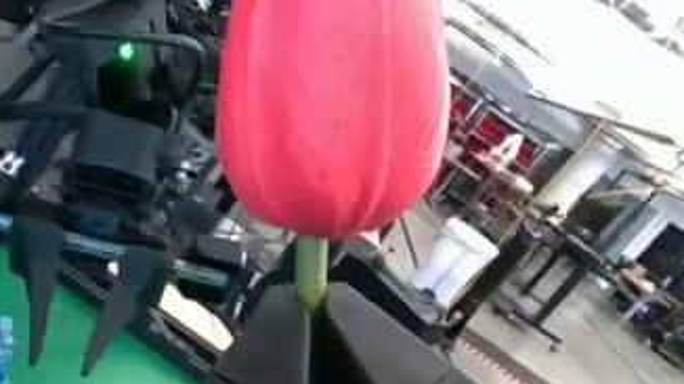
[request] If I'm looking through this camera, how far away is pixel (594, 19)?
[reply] roughly 5.70 meters
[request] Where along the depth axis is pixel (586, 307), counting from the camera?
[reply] roughly 6.12 meters
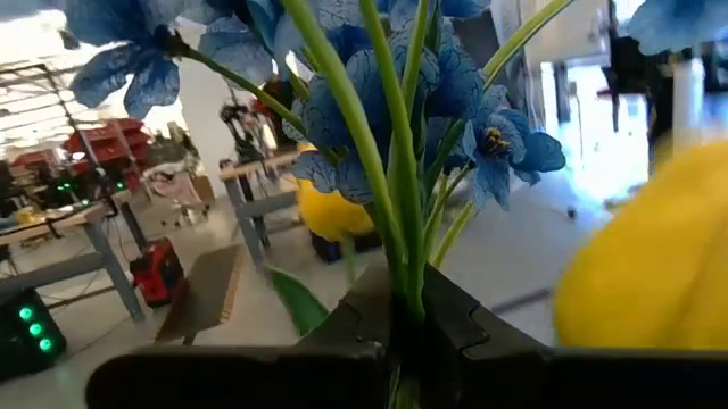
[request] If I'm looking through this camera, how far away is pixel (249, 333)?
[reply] roughly 2.11 meters
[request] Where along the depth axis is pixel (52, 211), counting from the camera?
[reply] roughly 2.53 meters
